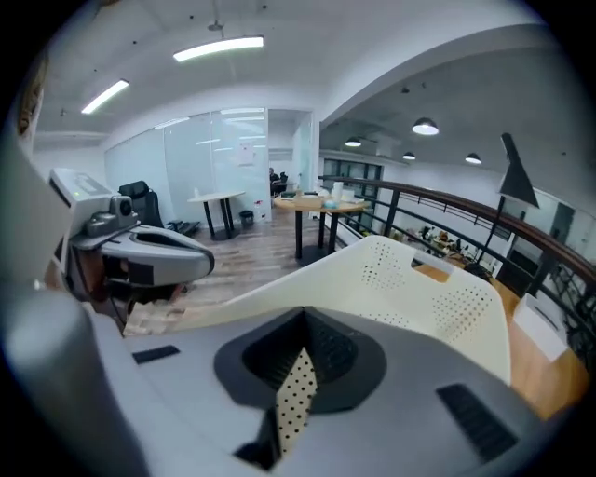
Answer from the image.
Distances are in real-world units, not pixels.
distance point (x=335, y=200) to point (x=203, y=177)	8.6 feet
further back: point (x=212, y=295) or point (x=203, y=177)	point (x=203, y=177)
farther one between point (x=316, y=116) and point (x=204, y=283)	point (x=316, y=116)
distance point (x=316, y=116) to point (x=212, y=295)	11.2 feet
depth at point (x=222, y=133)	6.8 feet
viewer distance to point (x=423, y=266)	0.7 feet
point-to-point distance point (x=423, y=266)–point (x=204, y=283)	5.6 feet
